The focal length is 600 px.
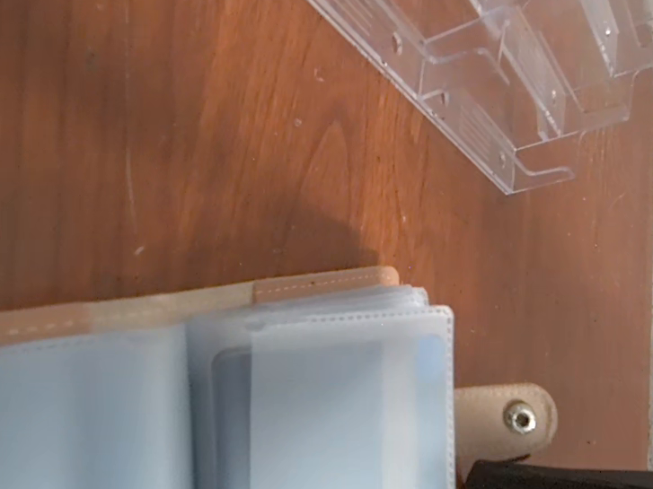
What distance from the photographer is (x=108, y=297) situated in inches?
4.56

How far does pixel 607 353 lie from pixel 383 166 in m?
0.357

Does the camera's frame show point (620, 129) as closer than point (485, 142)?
No

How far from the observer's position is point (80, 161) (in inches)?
4.45

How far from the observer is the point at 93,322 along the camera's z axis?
0.110 meters

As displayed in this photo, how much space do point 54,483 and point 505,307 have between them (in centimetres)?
22.4

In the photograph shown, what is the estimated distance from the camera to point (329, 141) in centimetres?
17.2

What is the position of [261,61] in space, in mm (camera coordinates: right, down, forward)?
(-16, -42, 152)

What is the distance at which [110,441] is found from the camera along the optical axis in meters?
0.105

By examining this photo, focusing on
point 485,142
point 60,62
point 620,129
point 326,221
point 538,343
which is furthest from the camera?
point 620,129

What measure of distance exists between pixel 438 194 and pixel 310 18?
0.086 m

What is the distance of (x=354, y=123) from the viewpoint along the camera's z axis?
0.183 meters

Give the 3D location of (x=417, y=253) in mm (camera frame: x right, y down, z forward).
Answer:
(33, 3, 211)

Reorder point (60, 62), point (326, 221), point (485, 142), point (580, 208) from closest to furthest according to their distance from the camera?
point (60, 62) → point (326, 221) → point (485, 142) → point (580, 208)

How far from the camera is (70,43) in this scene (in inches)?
4.43

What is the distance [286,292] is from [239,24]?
6.2cm

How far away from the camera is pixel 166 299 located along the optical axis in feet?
0.411

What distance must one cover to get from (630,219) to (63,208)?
1.793 ft

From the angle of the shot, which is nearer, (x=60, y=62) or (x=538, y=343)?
(x=60, y=62)

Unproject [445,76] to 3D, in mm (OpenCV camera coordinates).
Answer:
(46, -60, 231)

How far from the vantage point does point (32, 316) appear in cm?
10.3

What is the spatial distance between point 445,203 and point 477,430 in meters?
0.080

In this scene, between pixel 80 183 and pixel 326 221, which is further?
pixel 326 221
